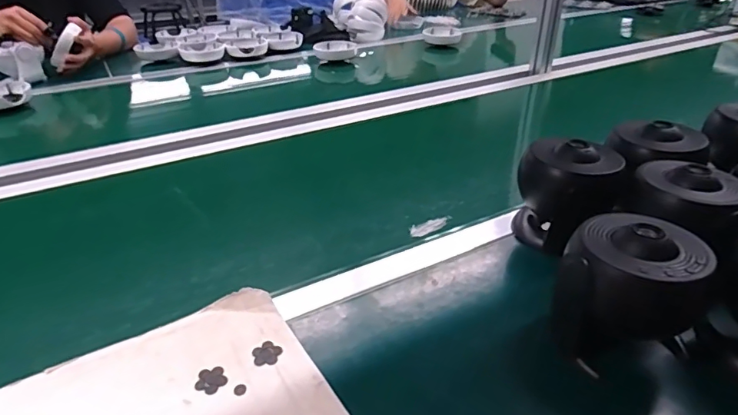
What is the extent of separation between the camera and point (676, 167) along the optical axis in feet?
1.72

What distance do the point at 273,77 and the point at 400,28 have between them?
558mm

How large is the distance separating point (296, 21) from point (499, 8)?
87.8cm

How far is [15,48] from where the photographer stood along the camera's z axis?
1.15 meters

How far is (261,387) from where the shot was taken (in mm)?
419

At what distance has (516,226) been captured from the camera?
63.6 cm

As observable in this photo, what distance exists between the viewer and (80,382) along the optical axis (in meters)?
0.42

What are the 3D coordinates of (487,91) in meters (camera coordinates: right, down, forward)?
(0.270, -0.263, 1.112)

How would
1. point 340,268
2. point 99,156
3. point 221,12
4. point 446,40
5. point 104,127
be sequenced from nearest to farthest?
point 340,268 → point 99,156 → point 104,127 → point 446,40 → point 221,12

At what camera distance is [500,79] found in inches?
46.48

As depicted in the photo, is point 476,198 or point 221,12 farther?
point 221,12

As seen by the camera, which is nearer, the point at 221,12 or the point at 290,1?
the point at 290,1

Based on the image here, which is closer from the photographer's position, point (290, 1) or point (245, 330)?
point (245, 330)

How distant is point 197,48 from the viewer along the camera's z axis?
1.37 metres

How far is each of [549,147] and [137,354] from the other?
19.29 inches

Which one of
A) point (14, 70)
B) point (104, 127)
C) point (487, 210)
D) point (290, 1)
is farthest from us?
point (290, 1)

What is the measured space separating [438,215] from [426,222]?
0.03 meters

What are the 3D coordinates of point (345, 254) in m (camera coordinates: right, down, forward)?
(-0.028, 0.057, 0.589)

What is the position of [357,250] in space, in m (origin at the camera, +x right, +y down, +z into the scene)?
(-0.014, 0.053, 0.597)

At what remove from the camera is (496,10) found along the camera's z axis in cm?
197.3

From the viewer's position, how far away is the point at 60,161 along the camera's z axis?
2.615 ft

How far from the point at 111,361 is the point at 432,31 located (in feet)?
4.45

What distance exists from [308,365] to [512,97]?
906mm
